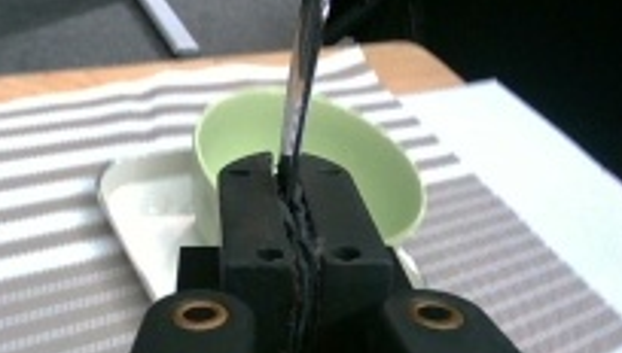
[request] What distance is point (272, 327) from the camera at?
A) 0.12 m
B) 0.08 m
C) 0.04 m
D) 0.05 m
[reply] B
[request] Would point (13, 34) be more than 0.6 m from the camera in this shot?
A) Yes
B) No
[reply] A
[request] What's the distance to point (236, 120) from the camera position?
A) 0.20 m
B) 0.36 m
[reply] B
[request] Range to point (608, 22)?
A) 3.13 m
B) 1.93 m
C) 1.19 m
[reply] C
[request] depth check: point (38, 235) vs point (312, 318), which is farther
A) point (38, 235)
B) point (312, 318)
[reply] A
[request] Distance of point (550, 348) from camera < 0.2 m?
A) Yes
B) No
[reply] B
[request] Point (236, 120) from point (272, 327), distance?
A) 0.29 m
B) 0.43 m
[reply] A
